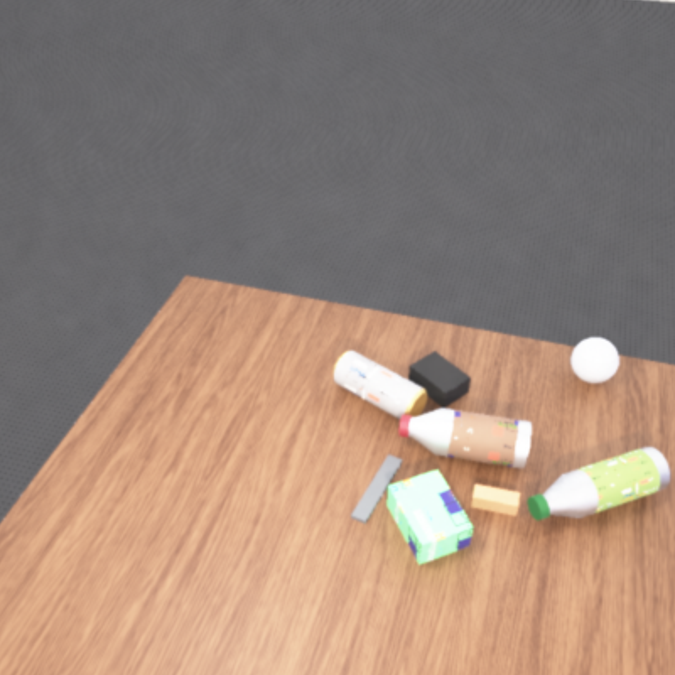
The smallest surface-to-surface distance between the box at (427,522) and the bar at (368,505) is 1.2 cm.
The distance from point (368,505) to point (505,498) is 17.1 cm.
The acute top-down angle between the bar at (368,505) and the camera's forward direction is 28°.
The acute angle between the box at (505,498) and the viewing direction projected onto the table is 75°.
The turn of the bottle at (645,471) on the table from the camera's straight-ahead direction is 70°.
